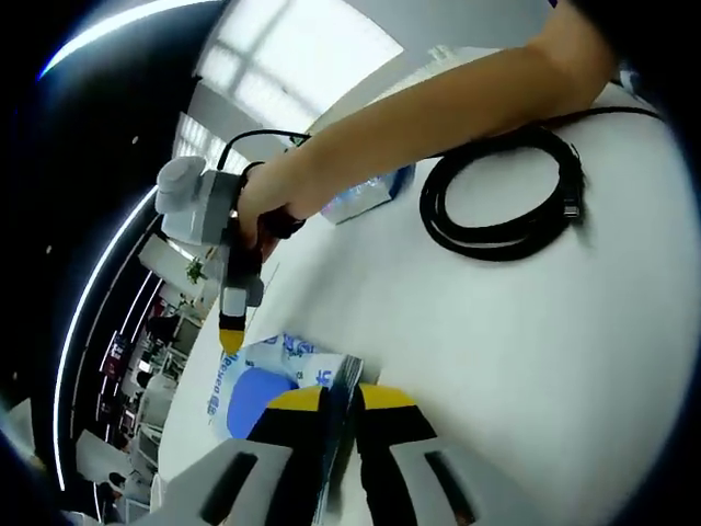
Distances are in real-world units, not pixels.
From the spot at (519, 330) to the spot at (370, 317) it is 0.10m.
The direct distance between the spot at (428, 442) and the spot at (204, 361) works out to 0.59m.
In this photo, of the spot at (184, 409) and the spot at (370, 317), the one closer to the camera is the spot at (370, 317).
